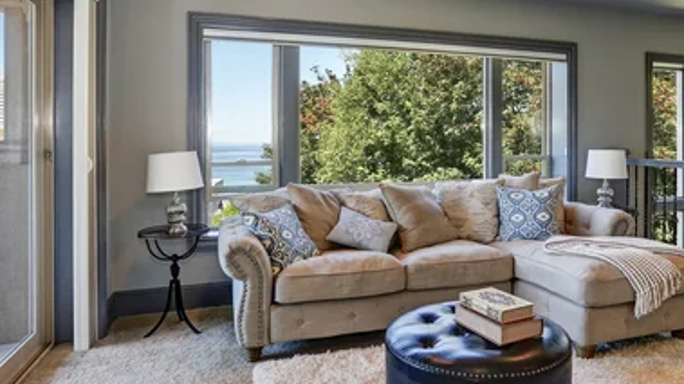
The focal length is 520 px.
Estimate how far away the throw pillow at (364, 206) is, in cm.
344.6
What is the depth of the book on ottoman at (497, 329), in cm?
193.7
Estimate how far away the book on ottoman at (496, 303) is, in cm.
197.7
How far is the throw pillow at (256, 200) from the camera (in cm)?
320.5
